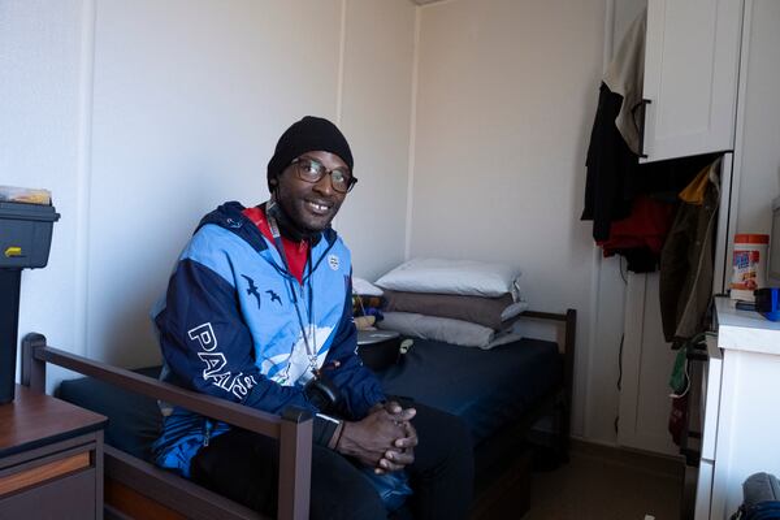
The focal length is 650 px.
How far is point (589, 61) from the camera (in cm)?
258.3
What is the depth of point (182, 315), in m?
1.270
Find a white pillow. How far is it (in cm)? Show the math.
Position in the image: (447, 330)
Edge pixels: (378, 321), (521, 337)
Size in the image = sqrt((521 - 378)**2 + (337 - 321)**2) = 144 px
True size ~ 53.8 cm
Depth = focal length * true size / size in the image = 650 * 53.8 / 144 = 242.8 cm
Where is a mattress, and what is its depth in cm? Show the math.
Position in the image: (412, 377)
Edge pixels: (61, 397), (560, 373)
Size in the image = sqrt((560 - 61)**2 + (397 - 373)**2) = 500 px
True size ~ 147.3 cm
Depth = focal length * true size / size in the image = 650 * 147.3 / 500 = 191.5 cm
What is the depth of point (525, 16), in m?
2.741
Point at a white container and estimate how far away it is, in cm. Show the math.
Position in the image: (749, 265)
Edge pixels: (744, 300), (754, 234)
Size in the image = sqrt((754 - 744)**2 + (300 - 234)**2) = 67 px
True size ~ 16.4 cm
Depth = focal length * true size / size in the image = 650 * 16.4 / 67 = 159.1 cm
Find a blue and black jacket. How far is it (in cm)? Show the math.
Position in the image: (254, 329)
Edge pixels: (165, 467), (326, 230)
Size in the image = sqrt((326 - 165)**2 + (467 - 230)**2) = 287 px
True size ~ 59.7 cm
Depth = focal length * true size / size in the image = 650 * 59.7 / 287 = 135.2 cm
